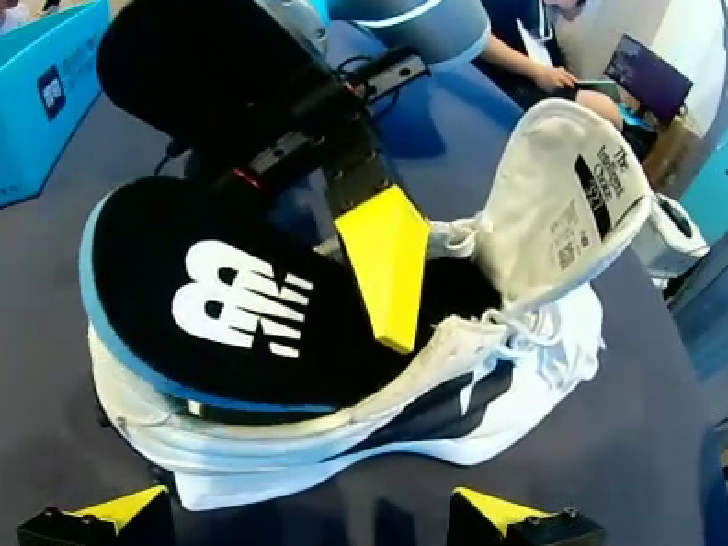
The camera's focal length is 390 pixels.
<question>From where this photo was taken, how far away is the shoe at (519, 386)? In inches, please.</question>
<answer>It's 7.0 inches away.</answer>
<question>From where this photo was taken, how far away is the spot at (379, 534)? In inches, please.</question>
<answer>It's 6.5 inches away.</answer>
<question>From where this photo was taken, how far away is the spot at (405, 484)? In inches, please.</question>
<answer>It's 7.3 inches away.</answer>
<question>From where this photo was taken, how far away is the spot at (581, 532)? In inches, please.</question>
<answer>It's 2.4 inches away.</answer>
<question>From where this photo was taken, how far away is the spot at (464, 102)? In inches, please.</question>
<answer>It's 20.9 inches away.</answer>
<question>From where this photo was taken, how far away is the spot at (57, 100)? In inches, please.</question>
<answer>It's 11.9 inches away.</answer>
